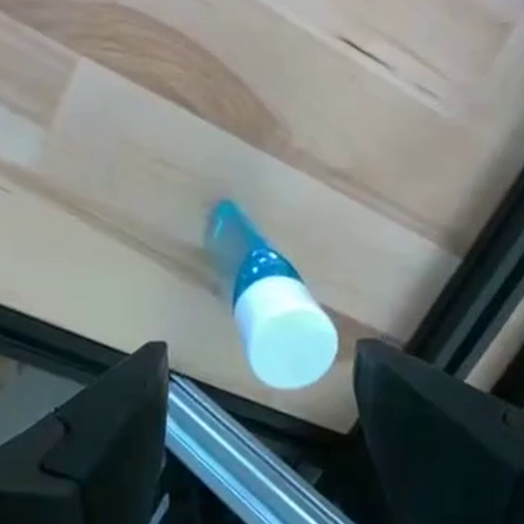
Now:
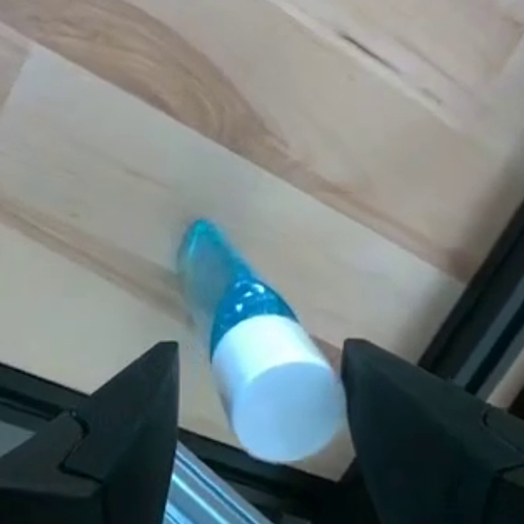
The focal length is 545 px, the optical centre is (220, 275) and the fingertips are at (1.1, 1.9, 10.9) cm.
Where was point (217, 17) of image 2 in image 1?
[233, 29]
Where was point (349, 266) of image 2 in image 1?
[354, 241]
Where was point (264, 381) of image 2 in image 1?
[273, 324]
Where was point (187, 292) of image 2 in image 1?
[214, 266]
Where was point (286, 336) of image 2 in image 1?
[293, 293]
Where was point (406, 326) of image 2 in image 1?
[407, 294]
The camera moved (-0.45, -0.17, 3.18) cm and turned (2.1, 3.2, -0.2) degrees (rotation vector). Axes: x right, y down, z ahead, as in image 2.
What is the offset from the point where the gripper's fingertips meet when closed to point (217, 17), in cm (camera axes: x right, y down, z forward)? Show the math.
In image 1: (233, 29)
Lens distortion: small
Without the rotation = (233, 29) rotated by (-2.1, -3.2, 0.2) degrees = (203, 53)
Disparity in y = 53 - 17 = 36 px
Pixels from centre = 53 - 275 = -222 px
Depth = (focal length * move down - pixels from centre * move ahead) / disparity = (545 * (-0.17) - (-222) * 3.18) / 36 = (-92.65 - (-705.96)) / 36 = 613.31 / 36 = 17.0 cm
Right of the camera = (x - centre x) * depth / focal length = (217 - 220) * 17.0 / 545 = -0.1 cm
Down from the camera = (y - centre y) * depth / focal length = (17 - 275) * 17.0 / 545 = -8.0 cm
From the fingertips = (right, down, depth) - fingertips = (-0.1, -8.0, 17.0) - (1.1, 1.9, 10.9) = (-1.2, -9.9, 6.1) cm
Would the fingertips close on that exact spot? no
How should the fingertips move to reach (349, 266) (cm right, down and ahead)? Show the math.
In image 1: (354, 241)
Lens distortion: small
Without the rotation = (354, 241) rotated by (-2.1, -3.2, 0.2) degrees = (322, 262)
Disparity in x = 322 - 349 = -27 px
Pixels from centre = 322 - 220 = 102 px
Depth = (focal length * move right - pixels from centre * move ahead) / disparity = (545 * (-0.45) - 102 * 3.18) / (-27) = (-245.25 - 324.36) / (-27) = -569.61 / (-27) = 21.1 cm
Right of the camera = (x - centre x) * depth / focal length = (349 - 220) * 21.1 / 545 = 5.0 cm
Down from the camera = (y - centre y) * depth / focal length = (266 - 275) * 21.1 / 545 = -0.3 cm
From the fingertips = (right, down, depth) - fingertips = (5.0, -0.3, 21.1) - (1.1, 1.9, 10.9) = (3.9, -2.2, 10.2) cm
Would the fingertips close on that exact spot? no
